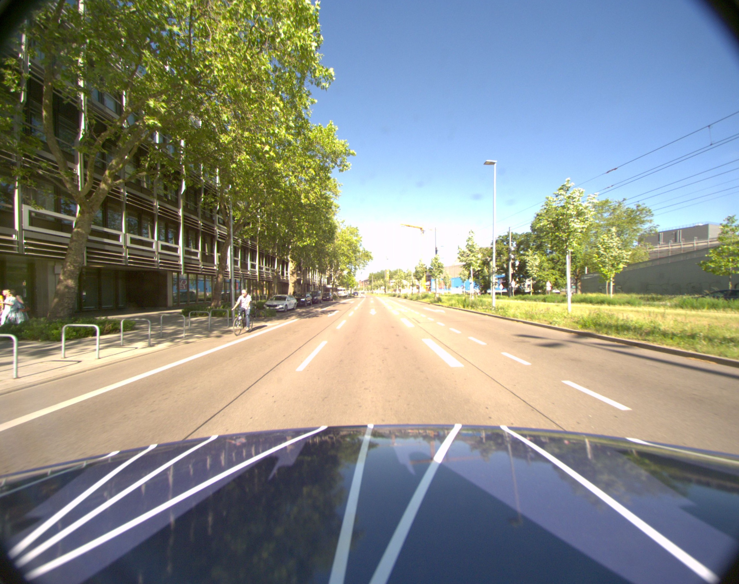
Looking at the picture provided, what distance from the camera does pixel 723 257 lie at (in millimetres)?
28653

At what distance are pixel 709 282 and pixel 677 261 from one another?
4.26 m

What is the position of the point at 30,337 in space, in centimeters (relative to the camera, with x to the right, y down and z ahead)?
(-1106, 139, 842)

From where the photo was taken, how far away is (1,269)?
13996 mm

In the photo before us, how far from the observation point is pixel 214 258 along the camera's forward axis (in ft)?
91.2

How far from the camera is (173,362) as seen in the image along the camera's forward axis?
6.73 m

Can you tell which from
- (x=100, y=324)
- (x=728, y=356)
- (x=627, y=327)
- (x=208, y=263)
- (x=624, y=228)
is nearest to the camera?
(x=728, y=356)

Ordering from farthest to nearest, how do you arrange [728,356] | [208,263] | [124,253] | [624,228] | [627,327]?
[624,228], [208,263], [124,253], [627,327], [728,356]

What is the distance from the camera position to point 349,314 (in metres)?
18.8

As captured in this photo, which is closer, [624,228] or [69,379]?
[69,379]

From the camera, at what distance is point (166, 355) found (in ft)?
25.3

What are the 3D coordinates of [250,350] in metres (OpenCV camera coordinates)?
(-3.64, 1.67, 7.85)

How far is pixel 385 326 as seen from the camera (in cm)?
1196

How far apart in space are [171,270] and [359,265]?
40345 millimetres

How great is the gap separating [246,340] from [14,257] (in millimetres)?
12822

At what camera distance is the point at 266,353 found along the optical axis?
7230mm

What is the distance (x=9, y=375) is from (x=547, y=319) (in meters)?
15.1

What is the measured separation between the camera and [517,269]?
215ft

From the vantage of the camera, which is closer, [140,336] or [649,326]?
[649,326]

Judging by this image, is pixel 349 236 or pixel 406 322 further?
pixel 349 236

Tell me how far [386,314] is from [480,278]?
59.7 metres

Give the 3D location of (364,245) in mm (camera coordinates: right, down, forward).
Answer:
(-1550, -11279, 59621)

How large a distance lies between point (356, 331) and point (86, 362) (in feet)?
25.9
